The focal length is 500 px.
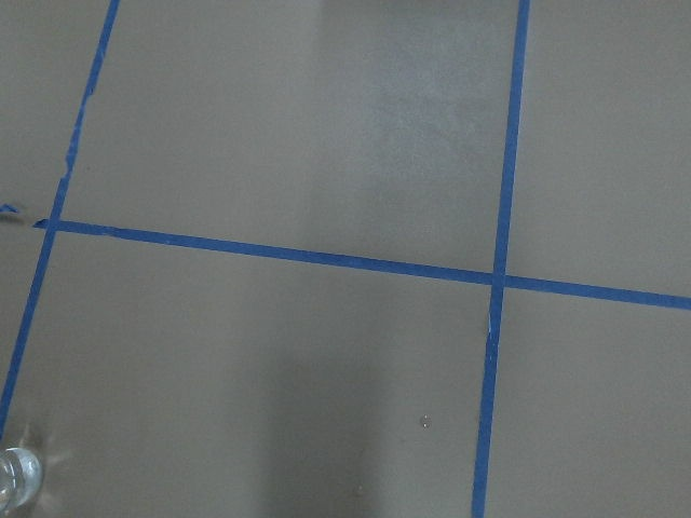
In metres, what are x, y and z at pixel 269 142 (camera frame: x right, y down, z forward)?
(-0.071, -0.105, 0.456)

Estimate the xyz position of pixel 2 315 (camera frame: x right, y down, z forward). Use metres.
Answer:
(-0.307, 0.052, 0.444)

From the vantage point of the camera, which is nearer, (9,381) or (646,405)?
(646,405)

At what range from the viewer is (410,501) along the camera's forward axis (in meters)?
0.385

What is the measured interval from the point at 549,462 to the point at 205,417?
0.274 metres

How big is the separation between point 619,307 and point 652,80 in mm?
205

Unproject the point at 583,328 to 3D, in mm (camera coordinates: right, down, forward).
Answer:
(190, 57, 400)

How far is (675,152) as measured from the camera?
422mm

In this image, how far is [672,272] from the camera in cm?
40.3

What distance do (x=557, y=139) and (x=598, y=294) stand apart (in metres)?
0.137

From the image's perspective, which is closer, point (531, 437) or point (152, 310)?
point (531, 437)

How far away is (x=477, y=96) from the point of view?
447 millimetres

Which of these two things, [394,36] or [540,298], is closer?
[540,298]

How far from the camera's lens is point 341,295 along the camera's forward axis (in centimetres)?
42.2

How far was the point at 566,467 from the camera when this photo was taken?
0.380 meters

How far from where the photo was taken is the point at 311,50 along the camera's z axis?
0.471 meters

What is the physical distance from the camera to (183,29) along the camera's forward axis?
1.600ft

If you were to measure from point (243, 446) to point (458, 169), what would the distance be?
0.294 m

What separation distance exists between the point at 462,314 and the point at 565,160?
161mm

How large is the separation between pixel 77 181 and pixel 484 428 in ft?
1.376

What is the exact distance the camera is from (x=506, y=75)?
0.449 metres
